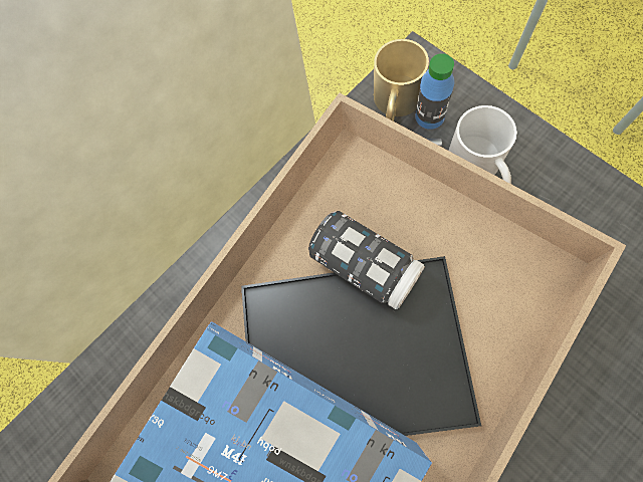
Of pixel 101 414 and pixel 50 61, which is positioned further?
pixel 50 61

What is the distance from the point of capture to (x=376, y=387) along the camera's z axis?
1.969 ft

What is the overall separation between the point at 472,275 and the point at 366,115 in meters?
0.255

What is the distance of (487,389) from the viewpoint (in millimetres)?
590

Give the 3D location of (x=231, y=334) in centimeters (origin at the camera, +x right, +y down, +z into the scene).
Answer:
(-9.5, 10.0, 50.9)

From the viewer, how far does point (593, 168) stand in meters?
0.665

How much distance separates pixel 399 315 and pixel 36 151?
0.629 meters

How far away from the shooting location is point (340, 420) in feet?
1.574

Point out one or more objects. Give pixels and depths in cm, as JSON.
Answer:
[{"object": "mug", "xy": [399, 68], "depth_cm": 72.0}, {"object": "tray", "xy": [371, 345], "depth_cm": 61.5}, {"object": "bottle", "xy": [435, 91], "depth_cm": 62.2}]

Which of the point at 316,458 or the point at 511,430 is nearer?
the point at 316,458

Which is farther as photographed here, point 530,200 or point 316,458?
point 530,200

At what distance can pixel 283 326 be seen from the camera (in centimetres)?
63.3

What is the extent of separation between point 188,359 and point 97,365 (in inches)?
10.17

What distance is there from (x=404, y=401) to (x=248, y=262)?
274 mm

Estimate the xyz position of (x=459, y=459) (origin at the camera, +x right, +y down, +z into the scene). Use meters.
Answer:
(0.164, 0.260, 0.570)

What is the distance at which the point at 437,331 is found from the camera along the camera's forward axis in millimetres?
613

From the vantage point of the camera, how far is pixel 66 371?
0.649m

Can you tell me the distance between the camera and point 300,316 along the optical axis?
2.083 ft
